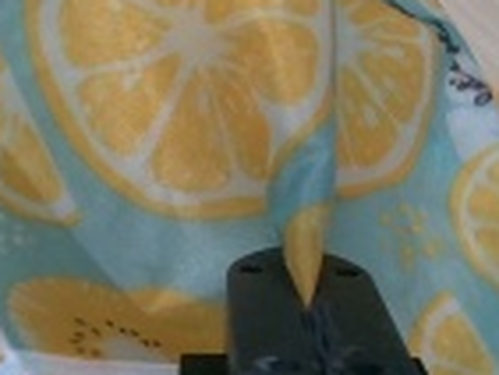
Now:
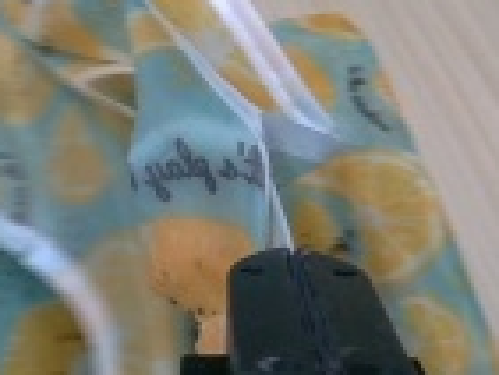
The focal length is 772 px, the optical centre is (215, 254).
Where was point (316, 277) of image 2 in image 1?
on the gripper
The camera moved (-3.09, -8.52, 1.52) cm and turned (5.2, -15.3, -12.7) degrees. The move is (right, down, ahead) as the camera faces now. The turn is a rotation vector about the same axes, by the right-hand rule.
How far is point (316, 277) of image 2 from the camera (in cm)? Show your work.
Same point in image 1: it moves with the camera, so can't triangulate
Estimated depth ≈ 10.6 cm
